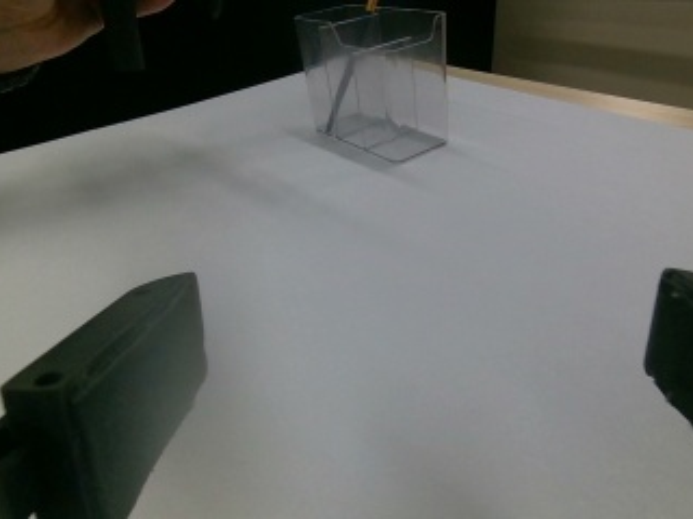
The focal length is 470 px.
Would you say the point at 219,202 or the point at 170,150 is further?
the point at 170,150

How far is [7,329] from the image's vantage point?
0.27 meters

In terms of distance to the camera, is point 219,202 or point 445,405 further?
point 219,202

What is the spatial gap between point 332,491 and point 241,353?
0.280 feet

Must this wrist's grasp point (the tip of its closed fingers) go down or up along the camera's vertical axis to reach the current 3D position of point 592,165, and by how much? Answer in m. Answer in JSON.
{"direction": "up", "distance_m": 0.074}

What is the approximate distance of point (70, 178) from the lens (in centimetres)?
44.2

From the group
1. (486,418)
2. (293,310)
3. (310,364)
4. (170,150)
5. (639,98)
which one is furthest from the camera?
(639,98)

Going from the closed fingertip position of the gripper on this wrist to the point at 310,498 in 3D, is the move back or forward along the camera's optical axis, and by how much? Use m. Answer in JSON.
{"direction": "forward", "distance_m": 0.050}

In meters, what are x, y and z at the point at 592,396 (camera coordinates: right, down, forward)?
(0.094, 0.053, 0.173)

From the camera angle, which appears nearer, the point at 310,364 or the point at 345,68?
the point at 310,364

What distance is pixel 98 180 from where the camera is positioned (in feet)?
1.40

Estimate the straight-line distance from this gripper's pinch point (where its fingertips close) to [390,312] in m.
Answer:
0.12

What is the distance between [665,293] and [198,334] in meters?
0.08

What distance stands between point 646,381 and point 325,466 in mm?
126

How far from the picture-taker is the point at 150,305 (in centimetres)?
7.8

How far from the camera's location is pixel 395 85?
1.117 ft

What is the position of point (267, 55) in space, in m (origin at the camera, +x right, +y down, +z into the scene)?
(-0.134, -0.351, 0.816)

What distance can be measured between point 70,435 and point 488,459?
0.14 meters

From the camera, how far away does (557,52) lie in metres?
1.46

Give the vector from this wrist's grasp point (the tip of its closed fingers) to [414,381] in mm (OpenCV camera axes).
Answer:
(11, 44, 83)

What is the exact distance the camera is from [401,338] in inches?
8.49

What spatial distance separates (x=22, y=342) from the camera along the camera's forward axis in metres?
0.26

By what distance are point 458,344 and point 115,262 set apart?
22.5cm

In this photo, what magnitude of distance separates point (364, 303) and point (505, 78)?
0.47 metres

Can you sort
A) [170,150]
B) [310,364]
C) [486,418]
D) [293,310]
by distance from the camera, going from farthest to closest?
[170,150], [293,310], [310,364], [486,418]

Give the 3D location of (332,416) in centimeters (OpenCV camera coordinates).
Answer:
(-0.5, 6.2, 18.8)

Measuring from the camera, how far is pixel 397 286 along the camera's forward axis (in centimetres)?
24.7
